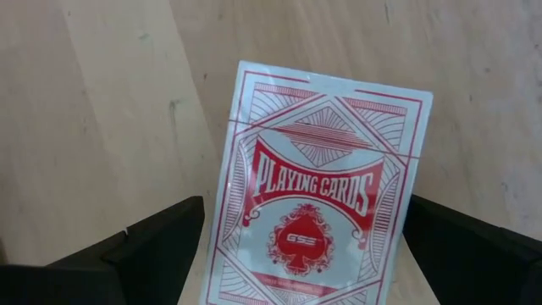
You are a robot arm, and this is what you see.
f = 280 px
the spot at <212, 119> camera depth ... 4.4 inches
camera-to-spot at <312, 252> distance ... 3.7 inches
distance camera to the spot at <282, 156> ... 3.6 inches
nearest pick (the spot at <383, 171>, the spot at <157, 207>) ... the spot at <383, 171>
camera range to the spot at <342, 252> ... 3.7 inches
